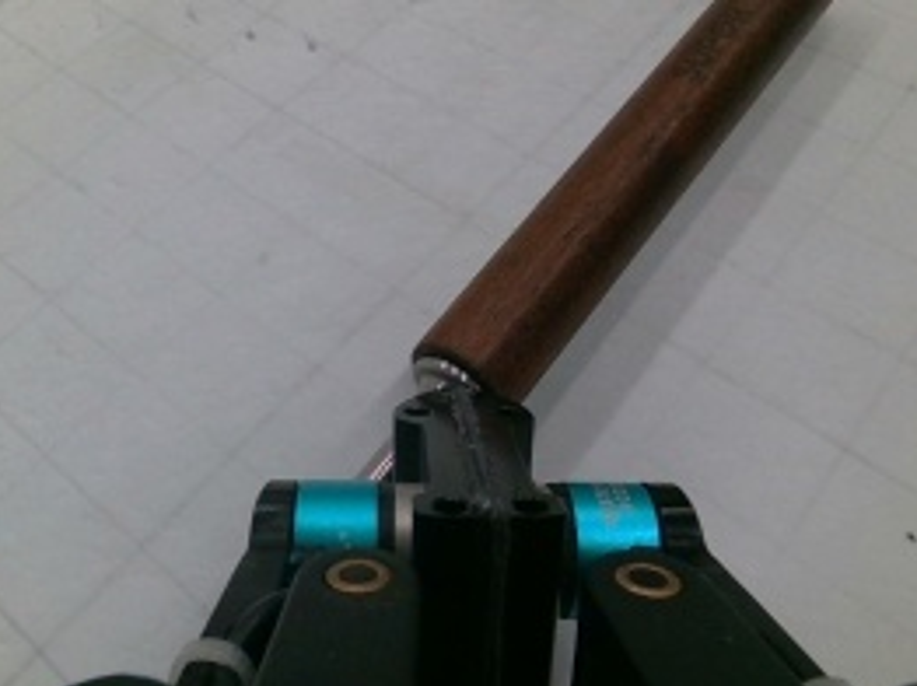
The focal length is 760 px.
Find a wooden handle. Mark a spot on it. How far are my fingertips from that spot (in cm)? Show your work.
Where the fingertips would meet: at (446, 470), depth ≈ 11.4 cm
Wooden handle: at (512, 320), depth ≈ 10.4 cm
Forward = object depth - fingertip depth = 10.4 - 11.4 = -1.0 cm
Right of the fingertips ≈ 0.8 cm
Down from the fingertips ≈ -2.1 cm
Total distance = √(forward² + right² + down²) = √((-1.0)² + 0.8² + (-2.1)²) = 2.5 cm
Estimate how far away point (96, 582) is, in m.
0.112
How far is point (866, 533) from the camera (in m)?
0.109
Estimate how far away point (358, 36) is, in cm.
16.3
